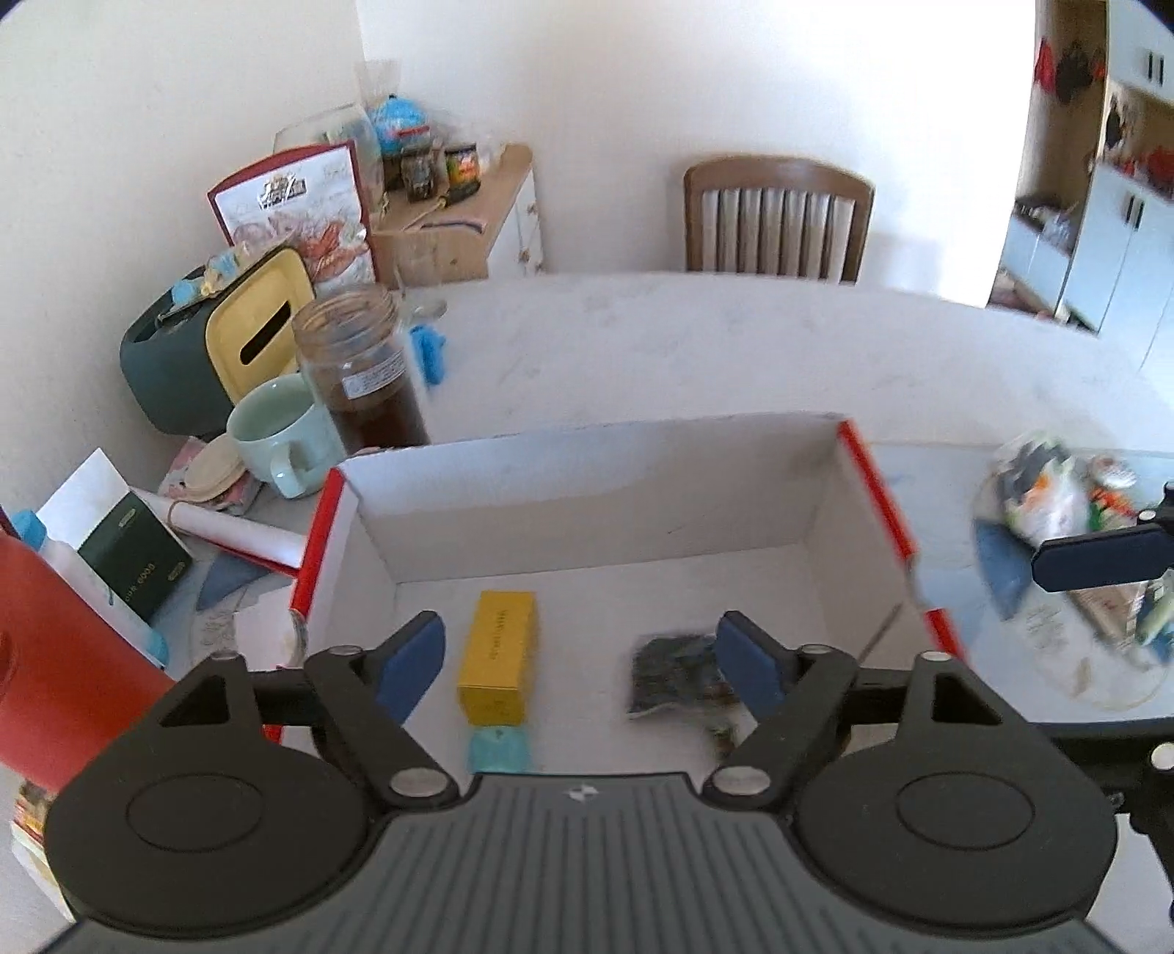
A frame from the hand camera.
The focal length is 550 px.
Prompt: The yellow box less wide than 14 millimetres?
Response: no

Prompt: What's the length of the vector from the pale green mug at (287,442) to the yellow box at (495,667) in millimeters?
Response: 232

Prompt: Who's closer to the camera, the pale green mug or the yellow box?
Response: yellow box

